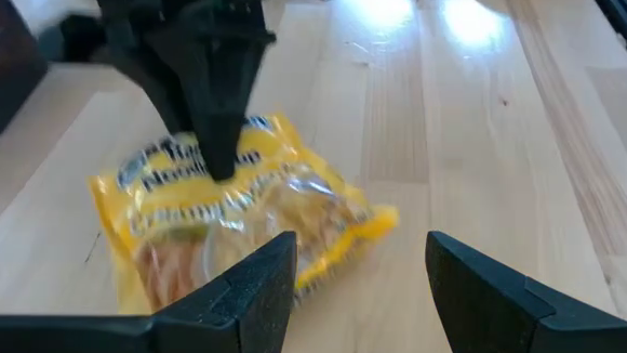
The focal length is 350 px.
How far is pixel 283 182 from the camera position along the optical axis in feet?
0.624

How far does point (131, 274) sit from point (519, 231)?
0.218 m

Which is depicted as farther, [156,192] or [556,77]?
[556,77]

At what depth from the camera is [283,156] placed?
0.647ft

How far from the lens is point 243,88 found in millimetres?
179

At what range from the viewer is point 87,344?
0.036 metres

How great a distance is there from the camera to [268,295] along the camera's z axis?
2.95 inches

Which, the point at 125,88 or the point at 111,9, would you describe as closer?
the point at 111,9

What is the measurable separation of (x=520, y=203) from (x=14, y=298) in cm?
31.3

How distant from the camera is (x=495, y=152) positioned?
0.248 meters

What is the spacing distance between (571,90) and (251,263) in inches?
12.55

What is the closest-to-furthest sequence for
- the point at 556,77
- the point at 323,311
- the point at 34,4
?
the point at 323,311
the point at 556,77
the point at 34,4

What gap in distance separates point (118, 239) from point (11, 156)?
0.180m

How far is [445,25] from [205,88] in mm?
281

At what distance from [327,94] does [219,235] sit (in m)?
0.174

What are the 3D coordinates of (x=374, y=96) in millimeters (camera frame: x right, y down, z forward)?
(51, -66, 291)

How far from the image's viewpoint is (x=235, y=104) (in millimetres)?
178

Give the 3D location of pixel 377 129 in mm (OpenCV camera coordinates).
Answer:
(50, -36, 268)

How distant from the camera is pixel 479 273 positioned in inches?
2.92

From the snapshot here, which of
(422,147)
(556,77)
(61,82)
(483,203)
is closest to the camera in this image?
(483,203)

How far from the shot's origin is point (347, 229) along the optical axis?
0.186m

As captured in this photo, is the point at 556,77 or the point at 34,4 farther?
the point at 34,4

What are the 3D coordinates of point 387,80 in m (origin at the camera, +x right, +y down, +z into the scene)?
(0.064, -0.083, 0.302)
